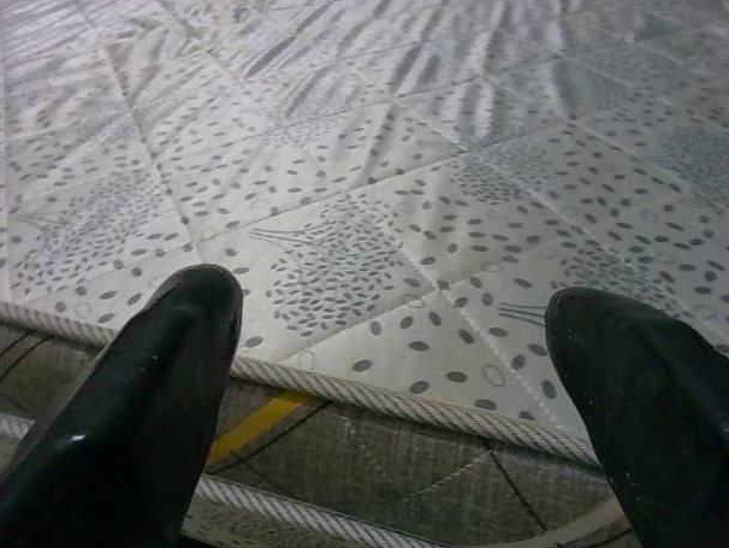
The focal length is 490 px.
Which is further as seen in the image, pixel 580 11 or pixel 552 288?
pixel 580 11

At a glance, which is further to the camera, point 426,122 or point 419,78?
point 419,78

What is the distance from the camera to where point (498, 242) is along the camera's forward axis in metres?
0.278

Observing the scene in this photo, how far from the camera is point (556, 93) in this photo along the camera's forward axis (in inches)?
16.42

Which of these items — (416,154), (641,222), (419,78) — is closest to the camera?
(641,222)

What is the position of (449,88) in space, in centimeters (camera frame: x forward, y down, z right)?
(42.7, -16.3, 7.4)

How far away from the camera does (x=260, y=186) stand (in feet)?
1.071

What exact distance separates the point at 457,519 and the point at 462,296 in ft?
0.337

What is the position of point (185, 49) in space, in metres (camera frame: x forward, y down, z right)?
(0.519, -0.240, -0.192)

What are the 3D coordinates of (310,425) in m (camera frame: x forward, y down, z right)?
(0.217, 0.067, -0.024)

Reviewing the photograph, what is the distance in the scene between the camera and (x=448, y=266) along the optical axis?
26.5cm

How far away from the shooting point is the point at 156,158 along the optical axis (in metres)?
0.360

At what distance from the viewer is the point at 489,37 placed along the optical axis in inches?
20.26

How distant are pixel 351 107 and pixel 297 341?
0.796ft

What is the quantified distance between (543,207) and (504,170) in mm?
45

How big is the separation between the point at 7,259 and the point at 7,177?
0.101 metres

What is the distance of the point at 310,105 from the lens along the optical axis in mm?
411

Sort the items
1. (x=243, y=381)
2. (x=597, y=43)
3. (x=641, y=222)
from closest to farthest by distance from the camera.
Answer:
(x=243, y=381) → (x=641, y=222) → (x=597, y=43)

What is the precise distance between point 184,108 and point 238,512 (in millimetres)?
322

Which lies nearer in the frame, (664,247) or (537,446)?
(537,446)

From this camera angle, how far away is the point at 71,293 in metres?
0.263

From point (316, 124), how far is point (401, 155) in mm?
82

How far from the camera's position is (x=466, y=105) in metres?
0.403
